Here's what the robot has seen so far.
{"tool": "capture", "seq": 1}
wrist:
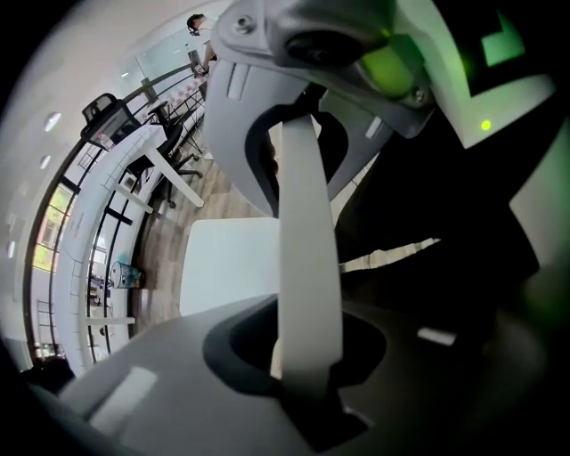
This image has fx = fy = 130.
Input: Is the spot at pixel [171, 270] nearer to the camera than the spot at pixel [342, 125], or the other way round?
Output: The spot at pixel [342, 125].
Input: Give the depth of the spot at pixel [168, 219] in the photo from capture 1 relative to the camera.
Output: 39.4 inches.
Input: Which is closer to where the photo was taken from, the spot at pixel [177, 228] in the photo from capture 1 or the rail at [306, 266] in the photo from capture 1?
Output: The rail at [306, 266] in the photo from capture 1.
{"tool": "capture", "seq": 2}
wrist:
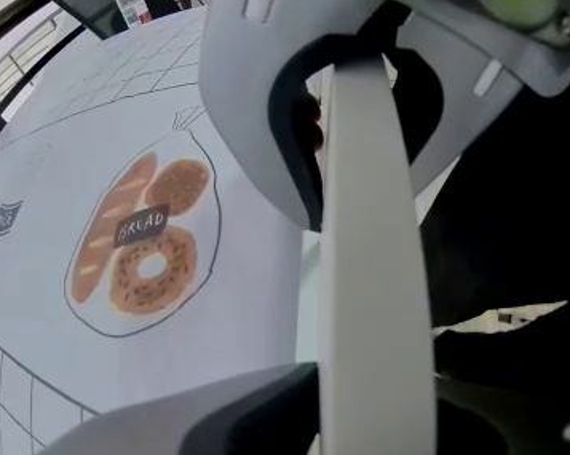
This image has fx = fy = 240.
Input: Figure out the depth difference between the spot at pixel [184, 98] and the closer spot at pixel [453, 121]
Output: 6.6 inches.
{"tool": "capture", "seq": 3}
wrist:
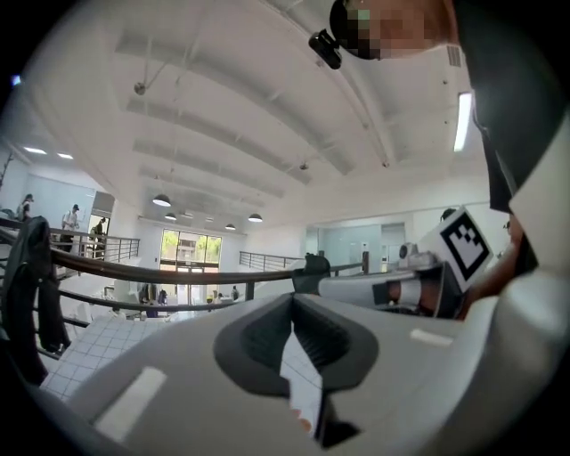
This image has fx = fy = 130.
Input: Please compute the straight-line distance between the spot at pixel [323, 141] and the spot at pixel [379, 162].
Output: 65.5 inches.
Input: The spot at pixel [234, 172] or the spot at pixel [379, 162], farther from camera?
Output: The spot at pixel [234, 172].
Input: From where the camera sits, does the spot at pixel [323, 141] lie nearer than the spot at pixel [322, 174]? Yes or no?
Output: Yes.
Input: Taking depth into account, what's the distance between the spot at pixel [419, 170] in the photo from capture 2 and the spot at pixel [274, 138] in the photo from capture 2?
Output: 2.2 inches.
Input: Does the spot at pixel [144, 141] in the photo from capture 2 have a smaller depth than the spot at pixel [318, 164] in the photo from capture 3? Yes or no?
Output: Yes.
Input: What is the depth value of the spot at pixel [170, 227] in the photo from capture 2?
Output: 6.2 inches.
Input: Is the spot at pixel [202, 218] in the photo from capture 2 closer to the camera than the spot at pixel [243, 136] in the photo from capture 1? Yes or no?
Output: No.
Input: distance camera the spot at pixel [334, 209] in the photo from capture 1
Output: 37.3 inches.
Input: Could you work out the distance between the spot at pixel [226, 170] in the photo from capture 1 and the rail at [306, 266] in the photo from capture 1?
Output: 3.1 inches.
